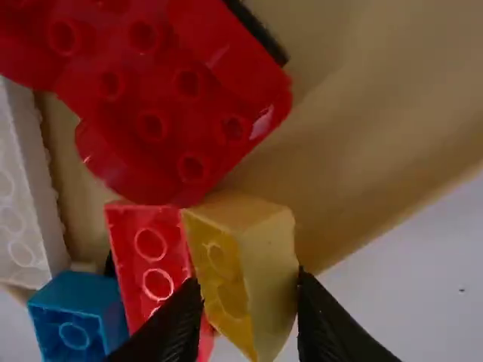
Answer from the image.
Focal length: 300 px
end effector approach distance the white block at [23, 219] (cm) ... 3
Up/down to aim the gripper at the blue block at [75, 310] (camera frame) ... down
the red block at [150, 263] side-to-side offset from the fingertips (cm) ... left by 3
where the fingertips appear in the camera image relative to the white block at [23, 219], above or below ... below
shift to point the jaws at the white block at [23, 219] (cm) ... left by 9; up by 1
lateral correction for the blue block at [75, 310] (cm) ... left by 6
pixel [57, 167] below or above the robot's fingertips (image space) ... above
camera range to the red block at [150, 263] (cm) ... 10
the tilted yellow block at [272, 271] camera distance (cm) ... 8
